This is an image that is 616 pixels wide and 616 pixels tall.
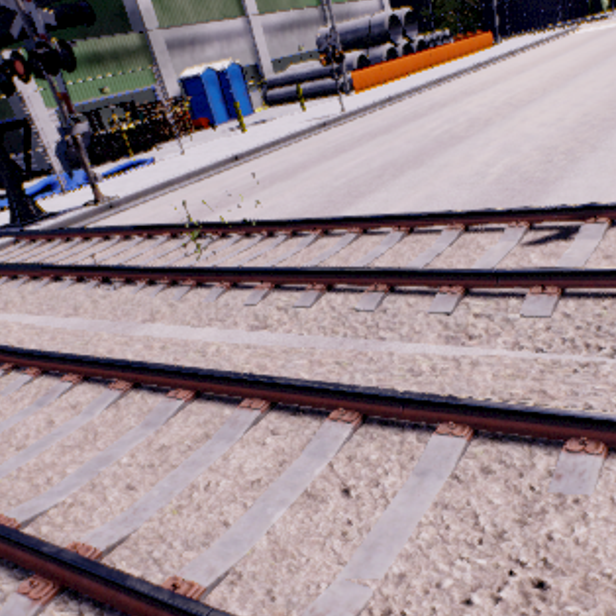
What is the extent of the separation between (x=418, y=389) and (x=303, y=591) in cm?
209

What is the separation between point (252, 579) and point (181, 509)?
1.03 meters

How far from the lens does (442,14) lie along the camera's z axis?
66.2 m

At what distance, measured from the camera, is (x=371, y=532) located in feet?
11.8

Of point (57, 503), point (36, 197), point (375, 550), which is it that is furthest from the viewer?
point (36, 197)

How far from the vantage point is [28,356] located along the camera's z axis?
7740mm

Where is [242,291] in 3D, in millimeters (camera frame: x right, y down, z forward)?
(-810, -172, 8523)

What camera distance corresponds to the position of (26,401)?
6.95 m

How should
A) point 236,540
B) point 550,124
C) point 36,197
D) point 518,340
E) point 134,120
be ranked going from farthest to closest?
point 134,120
point 36,197
point 550,124
point 518,340
point 236,540

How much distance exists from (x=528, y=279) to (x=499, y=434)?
8.04 ft

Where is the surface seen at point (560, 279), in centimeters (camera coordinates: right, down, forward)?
(246, -26, 589)

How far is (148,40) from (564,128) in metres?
26.9

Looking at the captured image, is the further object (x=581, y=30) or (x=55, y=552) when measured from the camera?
(x=581, y=30)

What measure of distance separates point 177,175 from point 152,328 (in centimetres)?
1205

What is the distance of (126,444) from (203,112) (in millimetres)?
33390

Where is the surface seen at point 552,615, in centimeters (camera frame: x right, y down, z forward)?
(115, 145, 270)

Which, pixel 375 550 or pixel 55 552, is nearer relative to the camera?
pixel 375 550

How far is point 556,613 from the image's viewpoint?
2705 millimetres

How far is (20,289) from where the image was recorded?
11.7 meters

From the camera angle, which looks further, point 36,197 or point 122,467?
point 36,197

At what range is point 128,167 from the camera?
23.8m

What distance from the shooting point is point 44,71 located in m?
17.0

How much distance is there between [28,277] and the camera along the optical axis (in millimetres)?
11968
